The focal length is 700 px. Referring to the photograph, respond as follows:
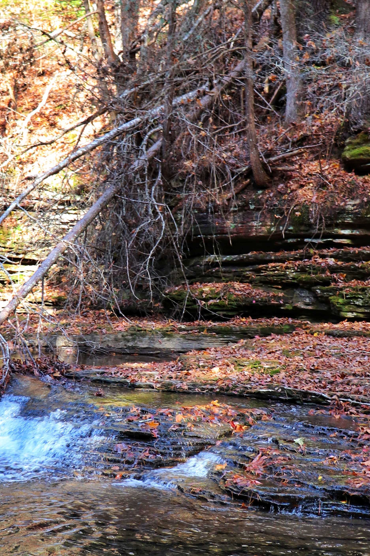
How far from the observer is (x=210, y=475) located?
7.17m

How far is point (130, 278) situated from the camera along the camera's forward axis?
1338 centimetres

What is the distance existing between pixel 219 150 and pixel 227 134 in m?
1.15

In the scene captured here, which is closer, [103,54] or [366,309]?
[366,309]

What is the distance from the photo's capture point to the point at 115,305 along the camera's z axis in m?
12.9

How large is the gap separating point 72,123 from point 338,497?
42.3 ft

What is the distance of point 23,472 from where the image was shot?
7.75 metres

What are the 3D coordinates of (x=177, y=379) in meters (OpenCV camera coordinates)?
(-0.11, 1.41, 9.66)

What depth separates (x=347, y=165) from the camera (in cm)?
1325

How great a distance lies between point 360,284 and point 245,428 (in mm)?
4807

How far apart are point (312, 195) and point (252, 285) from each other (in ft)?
6.41

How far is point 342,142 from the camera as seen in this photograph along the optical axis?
1359 centimetres

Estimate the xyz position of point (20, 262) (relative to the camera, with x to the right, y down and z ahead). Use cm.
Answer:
(-366, -35, 1528)

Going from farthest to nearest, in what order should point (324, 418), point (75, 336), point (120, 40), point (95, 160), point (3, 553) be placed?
1. point (120, 40)
2. point (95, 160)
3. point (75, 336)
4. point (324, 418)
5. point (3, 553)

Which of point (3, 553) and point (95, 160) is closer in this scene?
point (3, 553)

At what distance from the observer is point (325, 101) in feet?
44.4

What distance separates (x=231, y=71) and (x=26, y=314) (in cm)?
612

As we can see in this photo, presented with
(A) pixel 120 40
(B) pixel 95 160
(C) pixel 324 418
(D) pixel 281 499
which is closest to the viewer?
(D) pixel 281 499

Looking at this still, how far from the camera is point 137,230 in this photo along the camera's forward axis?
12.0 m

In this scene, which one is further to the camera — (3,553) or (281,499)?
(281,499)

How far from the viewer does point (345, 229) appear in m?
12.6

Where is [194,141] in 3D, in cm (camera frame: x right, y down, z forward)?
(14, -243, 1261)

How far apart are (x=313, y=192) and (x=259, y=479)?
7219 mm
